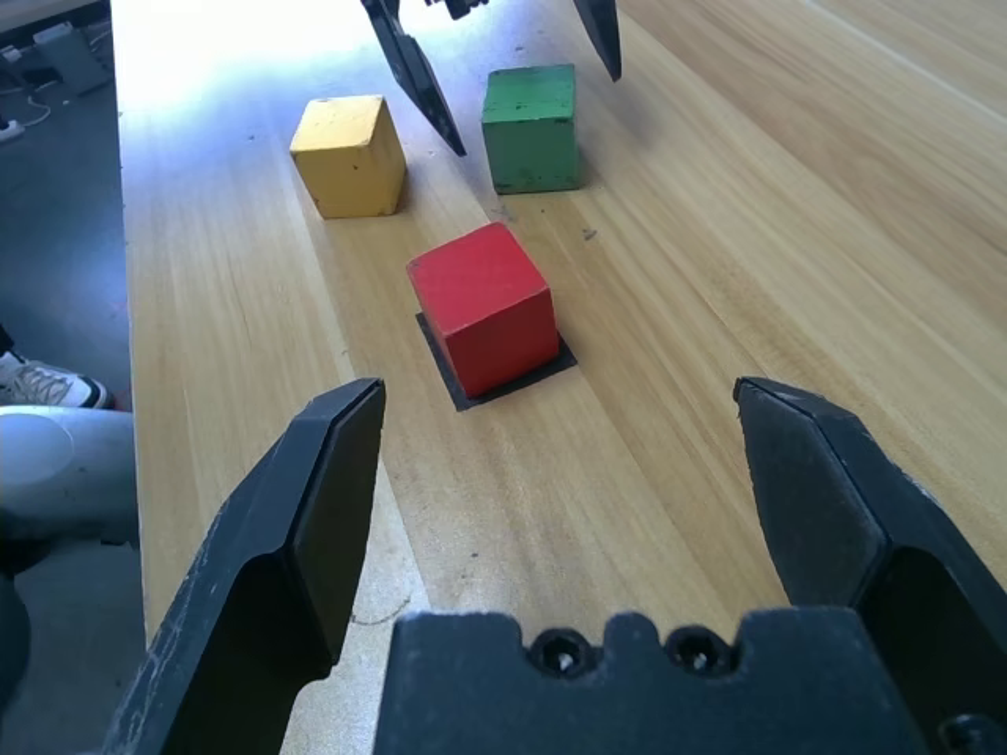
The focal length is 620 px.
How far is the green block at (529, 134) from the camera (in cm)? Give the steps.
Physical size ~ 5.5 cm
Edge pixels: (527, 68), (532, 190)
Size in pixels = sqrt((532 - 527)**2 + (190 - 68)**2) = 122 px
Depth = focal length * physical size / size in pixels = 620 * 5.5 / 122 = 28.0 cm
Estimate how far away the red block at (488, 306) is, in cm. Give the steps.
Physical size ~ 5.5 cm
Edge pixels: (455, 239), (522, 374)
Size in pixels = sqrt((522 - 455)**2 + (374 - 239)**2) = 151 px
Depth = focal length * physical size / size in pixels = 620 * 5.5 / 151 = 22.6 cm
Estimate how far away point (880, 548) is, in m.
0.075
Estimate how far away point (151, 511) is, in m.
0.223
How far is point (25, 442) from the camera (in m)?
0.409
